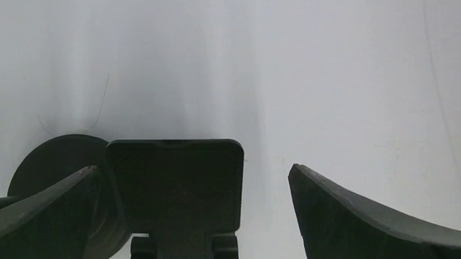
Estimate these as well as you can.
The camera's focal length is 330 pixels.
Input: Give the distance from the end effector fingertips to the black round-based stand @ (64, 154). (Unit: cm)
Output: 16.2 centimeters
